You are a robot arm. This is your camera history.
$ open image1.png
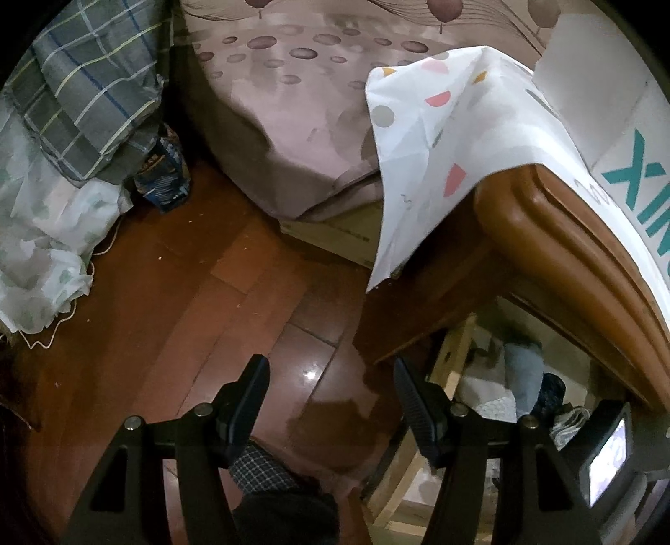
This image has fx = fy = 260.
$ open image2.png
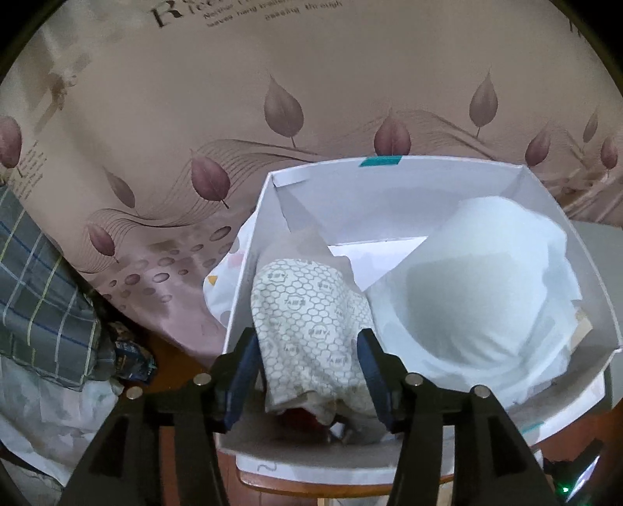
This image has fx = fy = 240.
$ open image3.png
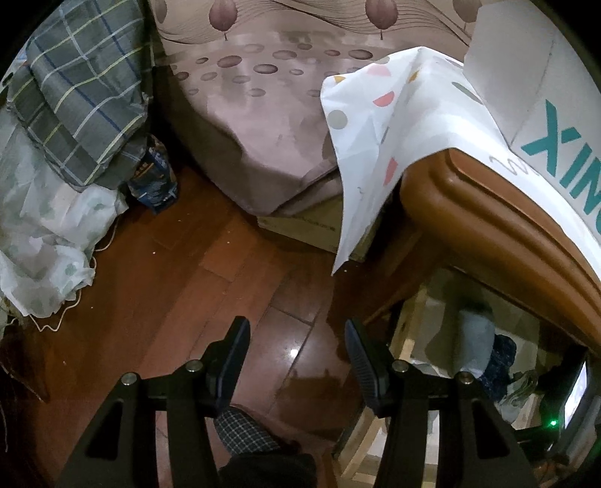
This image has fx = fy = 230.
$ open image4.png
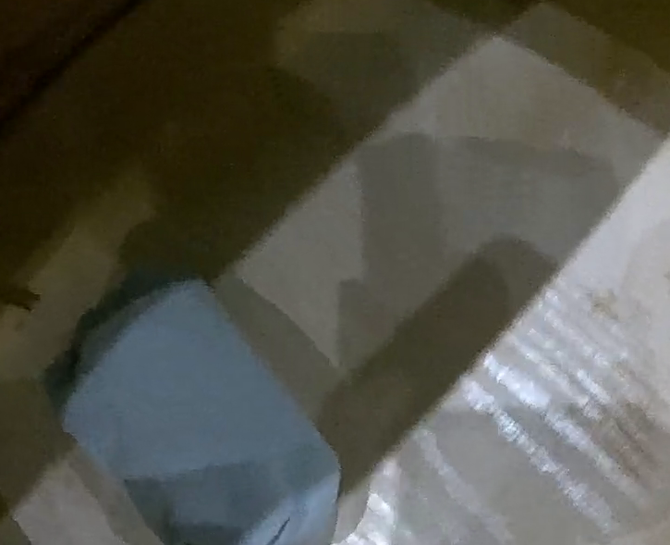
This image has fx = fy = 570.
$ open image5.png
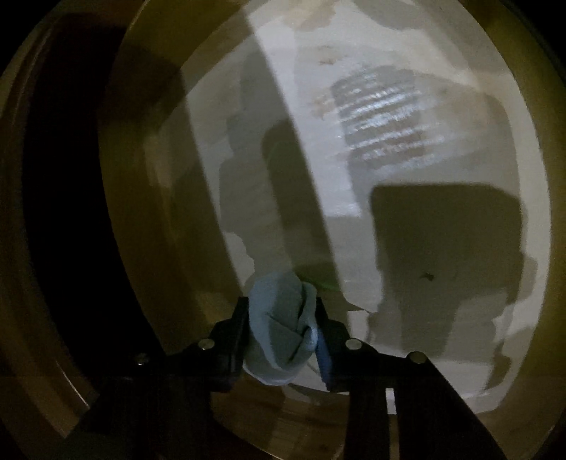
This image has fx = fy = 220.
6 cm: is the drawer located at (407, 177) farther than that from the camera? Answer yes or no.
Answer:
yes
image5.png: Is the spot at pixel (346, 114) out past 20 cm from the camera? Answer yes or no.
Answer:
no
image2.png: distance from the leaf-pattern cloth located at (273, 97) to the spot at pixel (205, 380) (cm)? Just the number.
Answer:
31.4
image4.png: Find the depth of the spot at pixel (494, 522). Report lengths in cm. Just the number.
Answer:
14.0
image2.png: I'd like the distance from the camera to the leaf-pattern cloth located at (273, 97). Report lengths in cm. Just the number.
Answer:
25.0
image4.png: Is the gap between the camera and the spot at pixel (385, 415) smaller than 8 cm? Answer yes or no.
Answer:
no
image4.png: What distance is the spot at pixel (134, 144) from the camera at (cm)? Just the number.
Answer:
20.7
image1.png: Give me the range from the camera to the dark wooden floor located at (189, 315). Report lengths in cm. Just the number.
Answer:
52.3
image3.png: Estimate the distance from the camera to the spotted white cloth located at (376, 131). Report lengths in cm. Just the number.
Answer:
28.4
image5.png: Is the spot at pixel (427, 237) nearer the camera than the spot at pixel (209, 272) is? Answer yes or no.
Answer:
yes
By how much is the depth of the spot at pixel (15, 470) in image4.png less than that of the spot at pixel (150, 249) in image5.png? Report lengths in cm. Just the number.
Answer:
3.5
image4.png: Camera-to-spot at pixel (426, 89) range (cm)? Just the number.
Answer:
20.6
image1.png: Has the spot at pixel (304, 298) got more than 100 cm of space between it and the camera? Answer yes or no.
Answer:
no
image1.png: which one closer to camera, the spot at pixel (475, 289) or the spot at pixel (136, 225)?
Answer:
spot at pixel (475, 289)
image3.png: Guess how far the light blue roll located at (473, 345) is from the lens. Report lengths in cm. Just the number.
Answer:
19.2
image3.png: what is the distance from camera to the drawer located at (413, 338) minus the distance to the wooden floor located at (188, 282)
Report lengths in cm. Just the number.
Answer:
-38.1
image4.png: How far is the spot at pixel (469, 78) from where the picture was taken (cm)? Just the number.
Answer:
20.6
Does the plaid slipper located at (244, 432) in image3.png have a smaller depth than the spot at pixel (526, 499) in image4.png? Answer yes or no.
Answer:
no
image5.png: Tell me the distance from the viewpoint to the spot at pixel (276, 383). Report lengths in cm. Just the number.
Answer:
10.0
